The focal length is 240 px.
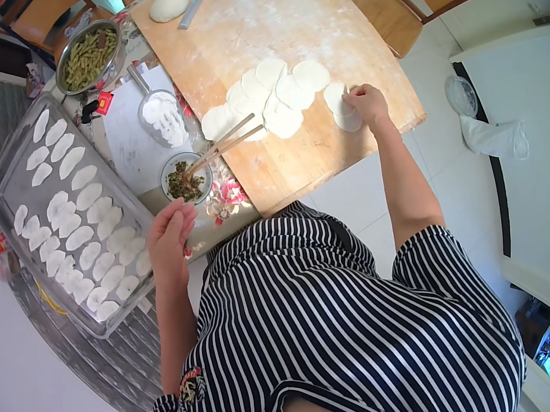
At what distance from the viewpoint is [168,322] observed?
30.6 cm

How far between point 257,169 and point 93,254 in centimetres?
47.6

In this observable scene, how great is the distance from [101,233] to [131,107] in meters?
0.331

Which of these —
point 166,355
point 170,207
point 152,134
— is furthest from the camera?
point 152,134

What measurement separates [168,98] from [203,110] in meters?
0.103

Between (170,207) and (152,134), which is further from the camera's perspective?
(152,134)

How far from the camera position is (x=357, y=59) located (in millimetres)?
493

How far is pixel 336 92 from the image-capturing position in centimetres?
49.6

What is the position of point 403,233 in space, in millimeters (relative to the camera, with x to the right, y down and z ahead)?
(210, 41, 347)

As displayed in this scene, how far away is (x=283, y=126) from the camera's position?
0.500 m

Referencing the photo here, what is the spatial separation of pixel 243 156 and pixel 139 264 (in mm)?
376

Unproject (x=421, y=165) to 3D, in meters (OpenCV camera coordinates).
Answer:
(1.020, -0.302, 1.430)

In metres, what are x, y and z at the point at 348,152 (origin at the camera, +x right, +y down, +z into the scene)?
(0.172, -0.127, 0.531)

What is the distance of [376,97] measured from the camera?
1.404 ft

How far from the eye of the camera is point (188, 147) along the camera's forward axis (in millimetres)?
532

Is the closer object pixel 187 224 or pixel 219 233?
pixel 187 224

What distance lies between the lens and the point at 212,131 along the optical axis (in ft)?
1.596

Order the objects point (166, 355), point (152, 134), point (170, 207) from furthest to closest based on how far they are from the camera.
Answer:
point (152, 134), point (170, 207), point (166, 355)

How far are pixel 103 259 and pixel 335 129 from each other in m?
0.664

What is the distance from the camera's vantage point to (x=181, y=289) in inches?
13.21

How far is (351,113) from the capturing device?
50.5 centimetres

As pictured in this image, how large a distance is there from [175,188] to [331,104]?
1.323 feet
